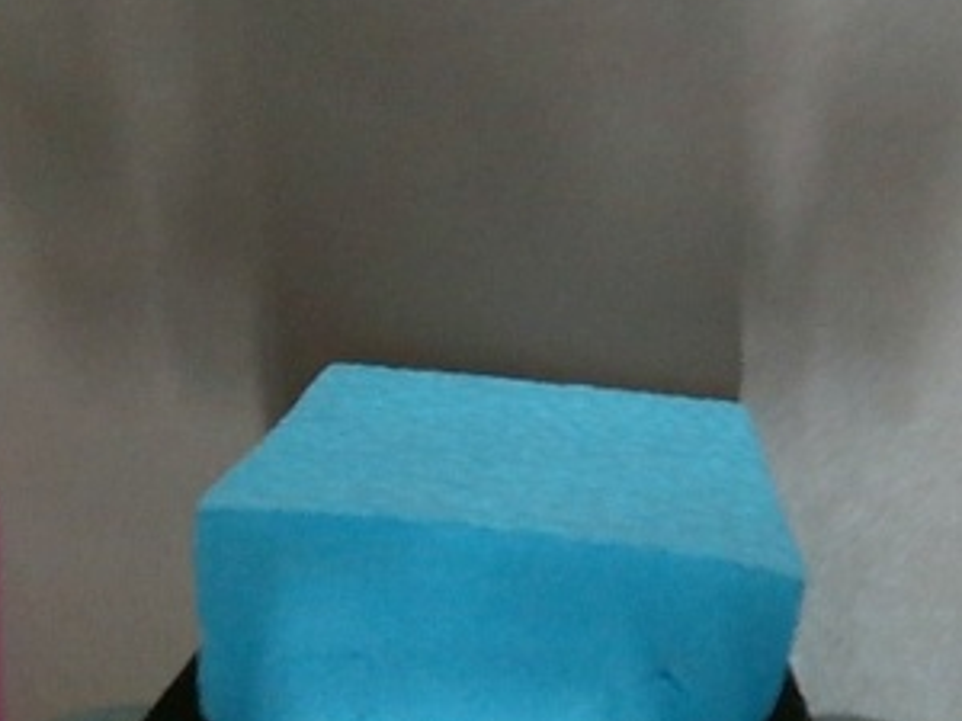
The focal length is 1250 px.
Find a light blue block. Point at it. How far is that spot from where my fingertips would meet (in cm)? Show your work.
Where the fingertips would meet: pixel (503, 688), depth ≈ 16.4 cm
Light blue block: pixel (501, 604), depth ≈ 11.7 cm
Forward = object depth - fingertip depth = 11.7 - 16.4 = -4.7 cm
Right of the fingertips ≈ 0.3 cm
Down from the fingertips ≈ -2.6 cm
Distance = √(forward² + right² + down²) = √((-4.7)² + 0.3² + (-2.6)²) = 5.4 cm
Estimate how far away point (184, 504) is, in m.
0.191
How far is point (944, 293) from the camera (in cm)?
17.1
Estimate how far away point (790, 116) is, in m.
0.167
